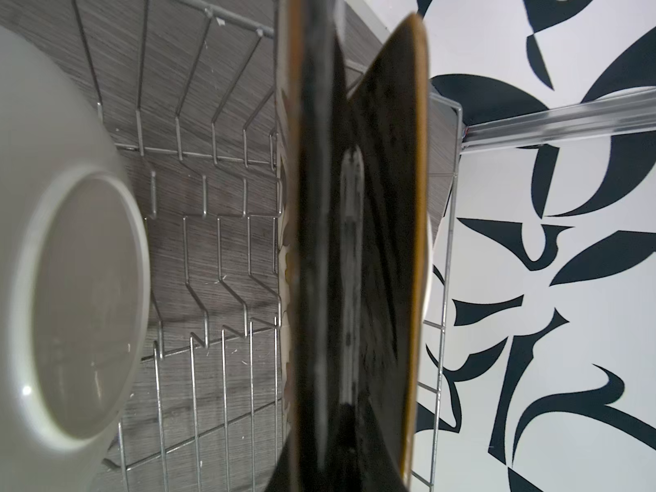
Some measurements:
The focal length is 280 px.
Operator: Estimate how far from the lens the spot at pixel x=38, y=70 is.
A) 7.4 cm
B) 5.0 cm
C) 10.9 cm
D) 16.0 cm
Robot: C)
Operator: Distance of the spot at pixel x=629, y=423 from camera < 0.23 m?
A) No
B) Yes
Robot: A)
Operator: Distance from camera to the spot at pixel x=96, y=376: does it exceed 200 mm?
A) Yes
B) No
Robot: B)
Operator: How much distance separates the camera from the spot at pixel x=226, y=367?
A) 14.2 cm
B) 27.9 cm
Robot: B)
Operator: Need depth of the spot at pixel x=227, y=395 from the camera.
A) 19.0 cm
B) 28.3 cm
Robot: B)
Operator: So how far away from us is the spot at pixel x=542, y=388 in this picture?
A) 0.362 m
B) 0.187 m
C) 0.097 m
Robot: A)
